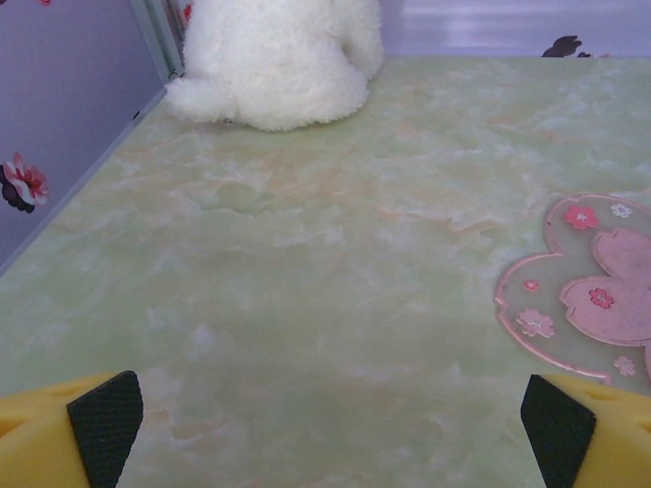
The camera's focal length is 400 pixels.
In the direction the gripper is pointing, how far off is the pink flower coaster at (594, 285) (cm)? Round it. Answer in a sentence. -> Measured along the approach axis, the fingertips are short of the pink flower coaster at (594, 285) by 9 centimetres.
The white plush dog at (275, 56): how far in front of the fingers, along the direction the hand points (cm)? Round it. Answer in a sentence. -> Measured along the approach axis, the fingertips are short of the white plush dog at (275, 56) by 21 centimetres.
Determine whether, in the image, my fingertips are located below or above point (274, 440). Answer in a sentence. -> The fingertips appear above point (274, 440) in the image.
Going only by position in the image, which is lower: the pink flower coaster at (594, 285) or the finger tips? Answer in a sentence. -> The finger tips are lower in the image.
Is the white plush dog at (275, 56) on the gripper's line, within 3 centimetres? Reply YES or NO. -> NO
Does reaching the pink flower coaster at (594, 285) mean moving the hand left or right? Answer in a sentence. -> From the hand's current position, the pink flower coaster at (594, 285) is to the right.
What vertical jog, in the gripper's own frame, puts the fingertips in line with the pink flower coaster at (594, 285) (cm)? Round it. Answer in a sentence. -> The up/down move of the end effector in its own frame that lines it up with the pink flower coaster at (594, 285) is 4 centimetres down.
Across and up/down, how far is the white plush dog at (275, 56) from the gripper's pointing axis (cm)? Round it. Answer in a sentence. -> To center the white plush dog at (275, 56) on the tool axis, the gripper moves 4 centimetres left and 5 centimetres up.
